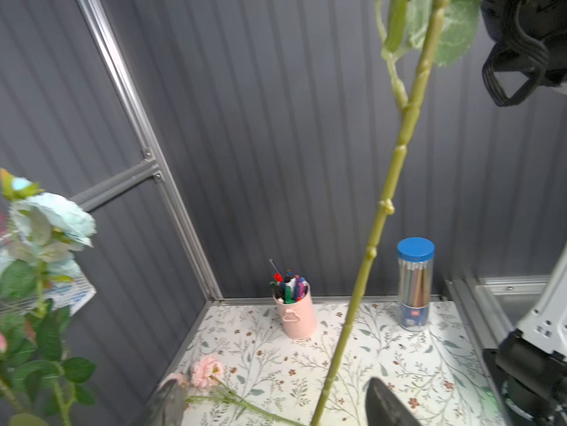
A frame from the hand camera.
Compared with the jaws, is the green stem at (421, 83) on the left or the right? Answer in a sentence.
To line up with the green stem at (421, 83), the gripper must shift right.
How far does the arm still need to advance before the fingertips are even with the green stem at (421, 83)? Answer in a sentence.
The approach depth from the fingertips to the green stem at (421, 83) is about 3.4 cm.
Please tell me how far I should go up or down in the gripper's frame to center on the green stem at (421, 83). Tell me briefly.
Move 9.1 cm up.
